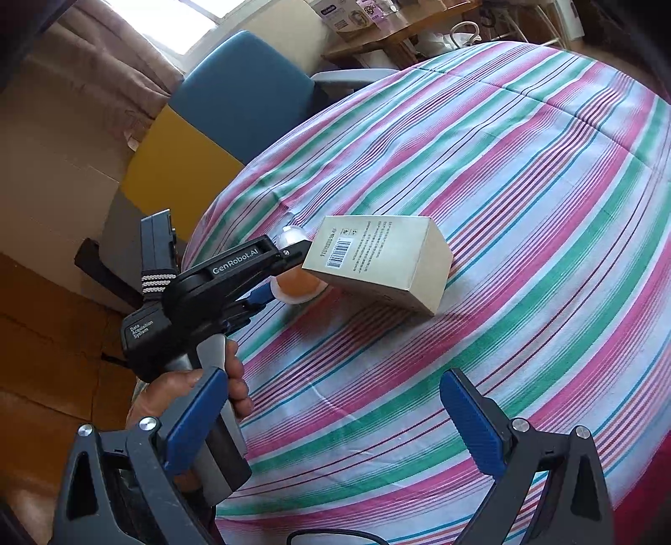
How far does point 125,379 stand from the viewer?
1021mm

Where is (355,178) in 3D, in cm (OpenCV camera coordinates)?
(2.5, -13.6, 28.4)

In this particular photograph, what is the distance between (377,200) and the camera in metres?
0.250

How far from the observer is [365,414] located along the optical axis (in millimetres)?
177

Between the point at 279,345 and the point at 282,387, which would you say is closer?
the point at 282,387

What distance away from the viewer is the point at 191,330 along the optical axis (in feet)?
0.503

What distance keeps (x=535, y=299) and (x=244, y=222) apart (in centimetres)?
37.8

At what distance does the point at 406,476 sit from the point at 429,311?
0.382 ft

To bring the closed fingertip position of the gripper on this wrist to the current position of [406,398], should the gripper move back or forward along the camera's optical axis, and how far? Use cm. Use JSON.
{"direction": "forward", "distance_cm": 3.3}

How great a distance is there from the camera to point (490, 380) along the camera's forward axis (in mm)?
131

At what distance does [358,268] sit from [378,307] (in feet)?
0.166

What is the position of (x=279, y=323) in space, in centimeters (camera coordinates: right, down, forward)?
(-5.8, 3.2, 27.6)

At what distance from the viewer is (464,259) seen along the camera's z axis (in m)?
0.174

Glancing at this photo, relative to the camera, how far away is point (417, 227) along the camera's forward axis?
0.152m

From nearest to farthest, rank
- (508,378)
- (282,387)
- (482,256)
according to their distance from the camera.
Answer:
(508,378)
(482,256)
(282,387)

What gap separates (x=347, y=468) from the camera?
0.540 feet

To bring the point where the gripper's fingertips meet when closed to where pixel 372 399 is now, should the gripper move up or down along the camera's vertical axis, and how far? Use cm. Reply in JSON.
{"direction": "down", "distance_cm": 4.2}

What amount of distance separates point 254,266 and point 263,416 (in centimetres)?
16.0

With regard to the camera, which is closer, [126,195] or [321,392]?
[321,392]

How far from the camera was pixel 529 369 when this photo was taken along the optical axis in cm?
11.7

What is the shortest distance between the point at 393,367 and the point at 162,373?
0.165 metres

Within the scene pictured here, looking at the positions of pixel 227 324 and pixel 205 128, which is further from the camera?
pixel 205 128

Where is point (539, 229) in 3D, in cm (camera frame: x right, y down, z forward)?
(14.9, -4.7, 13.9)

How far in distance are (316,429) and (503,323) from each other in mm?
166

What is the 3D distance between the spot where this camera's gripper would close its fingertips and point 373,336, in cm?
7.6

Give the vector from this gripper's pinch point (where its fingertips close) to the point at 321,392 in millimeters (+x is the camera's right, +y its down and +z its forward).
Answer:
(-12, 47, 80)

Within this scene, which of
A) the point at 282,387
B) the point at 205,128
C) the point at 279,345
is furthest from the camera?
the point at 205,128
